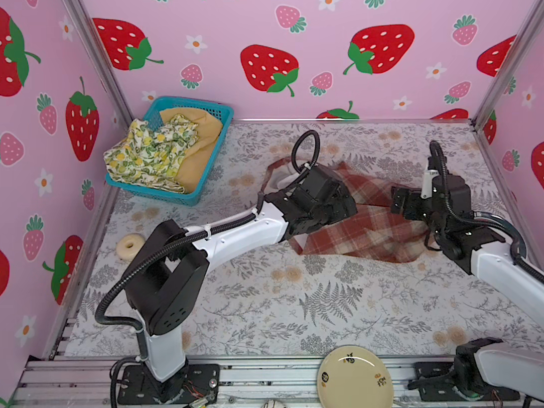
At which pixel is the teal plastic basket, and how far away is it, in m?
(192, 196), 0.941 m
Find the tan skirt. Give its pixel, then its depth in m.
(193, 169), 1.095 m
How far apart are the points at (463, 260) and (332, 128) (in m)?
0.678
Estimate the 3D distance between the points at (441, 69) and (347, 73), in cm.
29.2
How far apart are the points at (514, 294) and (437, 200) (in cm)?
19.8
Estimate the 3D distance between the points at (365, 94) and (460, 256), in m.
0.689
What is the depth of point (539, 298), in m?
0.491
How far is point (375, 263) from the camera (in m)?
0.927
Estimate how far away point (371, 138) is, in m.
1.207
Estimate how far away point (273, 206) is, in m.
0.631
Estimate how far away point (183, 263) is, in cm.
46.8
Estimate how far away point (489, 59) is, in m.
1.097
